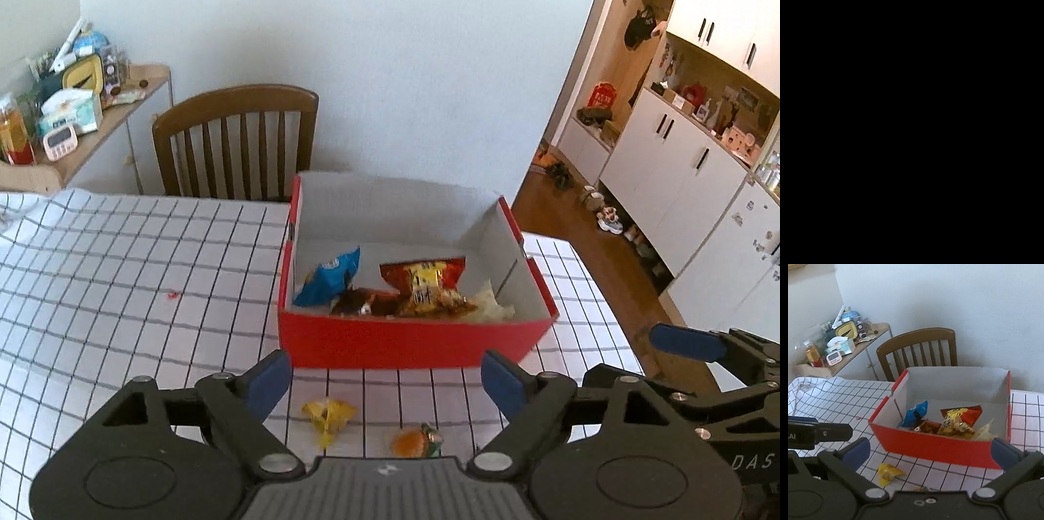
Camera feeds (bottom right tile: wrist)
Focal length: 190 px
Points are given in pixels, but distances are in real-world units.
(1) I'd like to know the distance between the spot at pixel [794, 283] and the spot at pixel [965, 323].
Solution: roughly 44.7 inches
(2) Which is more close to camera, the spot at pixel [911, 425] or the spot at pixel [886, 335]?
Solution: the spot at pixel [911, 425]
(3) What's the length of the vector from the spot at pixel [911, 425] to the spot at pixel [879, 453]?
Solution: roughly 4.4 inches
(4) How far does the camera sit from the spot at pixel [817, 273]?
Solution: roughly 38.6 inches
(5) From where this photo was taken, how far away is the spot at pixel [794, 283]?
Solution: roughly 32.8 inches
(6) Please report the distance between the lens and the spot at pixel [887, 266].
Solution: roughly 39.2 inches
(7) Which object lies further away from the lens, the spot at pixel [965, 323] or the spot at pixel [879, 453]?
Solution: the spot at pixel [965, 323]
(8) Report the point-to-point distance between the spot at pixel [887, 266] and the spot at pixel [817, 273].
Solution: roughly 19.8 inches
